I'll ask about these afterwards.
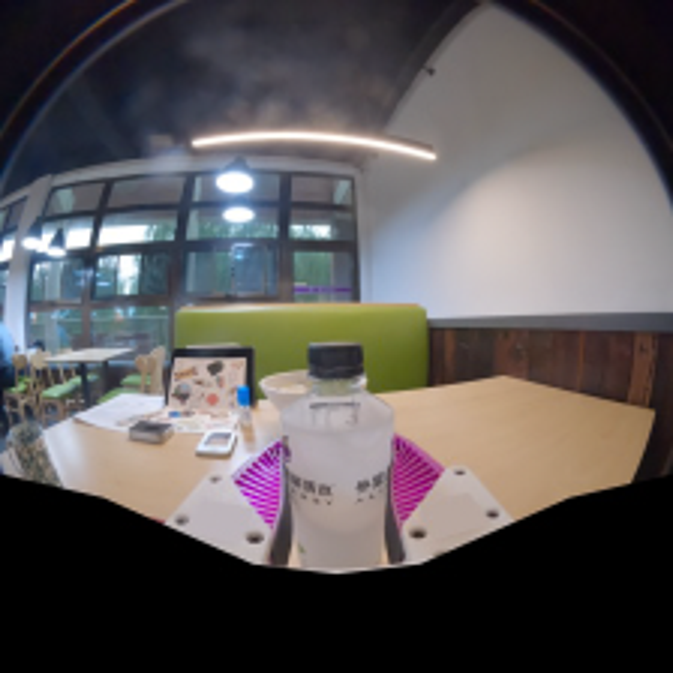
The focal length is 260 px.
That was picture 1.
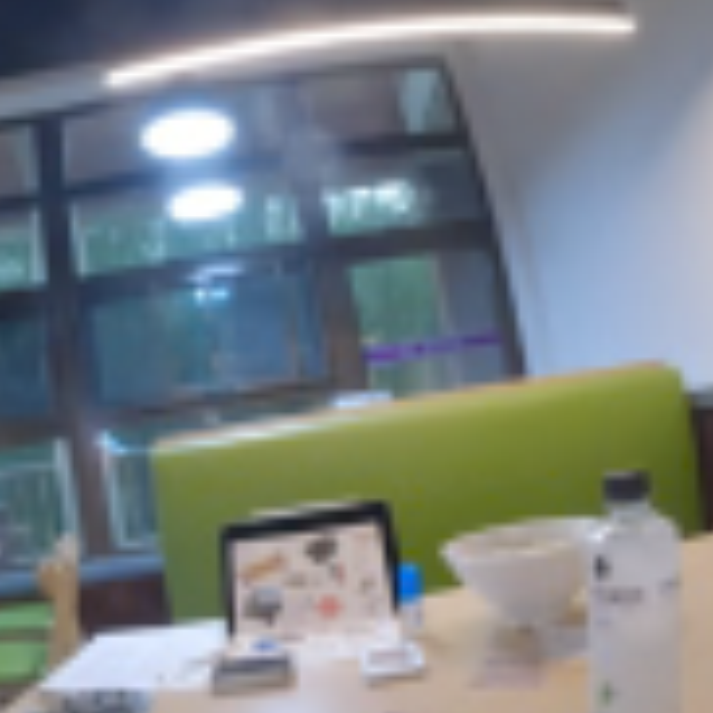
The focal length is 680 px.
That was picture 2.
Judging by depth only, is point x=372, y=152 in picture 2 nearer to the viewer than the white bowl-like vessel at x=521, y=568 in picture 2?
no
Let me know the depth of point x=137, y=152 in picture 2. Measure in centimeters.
344 cm
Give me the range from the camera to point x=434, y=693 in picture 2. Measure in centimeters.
57 cm
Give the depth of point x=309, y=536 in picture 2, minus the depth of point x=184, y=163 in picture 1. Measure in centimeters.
-145 cm
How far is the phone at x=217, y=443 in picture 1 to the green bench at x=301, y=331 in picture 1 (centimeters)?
81 cm
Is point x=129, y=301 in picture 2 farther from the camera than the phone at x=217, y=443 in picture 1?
yes
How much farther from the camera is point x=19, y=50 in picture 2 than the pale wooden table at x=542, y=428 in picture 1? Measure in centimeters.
255 cm
